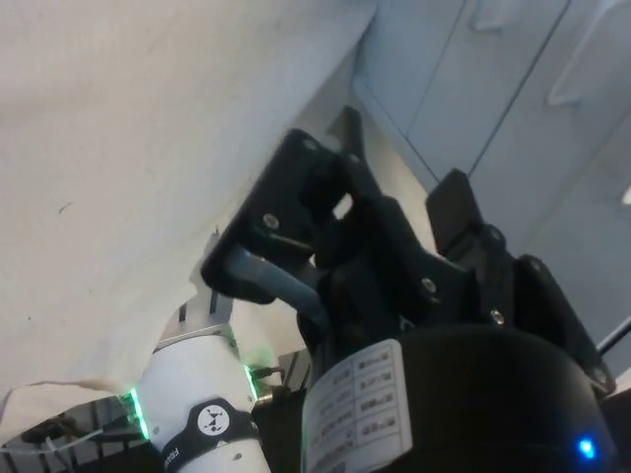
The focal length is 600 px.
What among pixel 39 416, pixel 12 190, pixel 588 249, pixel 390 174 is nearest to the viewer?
pixel 588 249

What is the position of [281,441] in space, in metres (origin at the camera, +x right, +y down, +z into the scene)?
(-0.064, 0.345, 1.066)

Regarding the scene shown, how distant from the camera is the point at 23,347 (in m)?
0.66

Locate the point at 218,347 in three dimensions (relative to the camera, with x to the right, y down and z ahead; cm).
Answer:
(-12.9, 13.1, 78.2)

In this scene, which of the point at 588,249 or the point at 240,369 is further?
the point at 240,369

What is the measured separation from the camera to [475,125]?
425 mm

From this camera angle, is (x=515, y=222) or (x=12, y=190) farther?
(x=12, y=190)

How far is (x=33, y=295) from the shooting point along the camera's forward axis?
604 millimetres

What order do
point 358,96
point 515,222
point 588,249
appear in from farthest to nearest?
point 358,96, point 515,222, point 588,249

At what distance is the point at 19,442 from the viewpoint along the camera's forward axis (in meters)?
0.81

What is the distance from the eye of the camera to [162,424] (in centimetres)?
72.8

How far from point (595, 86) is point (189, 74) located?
29.9cm

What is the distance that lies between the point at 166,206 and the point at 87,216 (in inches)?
2.79

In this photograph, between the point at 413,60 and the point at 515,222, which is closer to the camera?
the point at 515,222

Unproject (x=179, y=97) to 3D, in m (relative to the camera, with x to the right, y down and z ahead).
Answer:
(-0.113, -0.123, 0.493)

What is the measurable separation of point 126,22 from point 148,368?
0.46 metres

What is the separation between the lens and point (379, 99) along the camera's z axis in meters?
0.53

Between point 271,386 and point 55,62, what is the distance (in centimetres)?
58.5

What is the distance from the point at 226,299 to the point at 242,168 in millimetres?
250

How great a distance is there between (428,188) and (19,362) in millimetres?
498

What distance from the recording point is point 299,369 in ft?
3.42

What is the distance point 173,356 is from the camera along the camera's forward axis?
2.467ft

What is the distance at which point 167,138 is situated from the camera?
52.1 centimetres
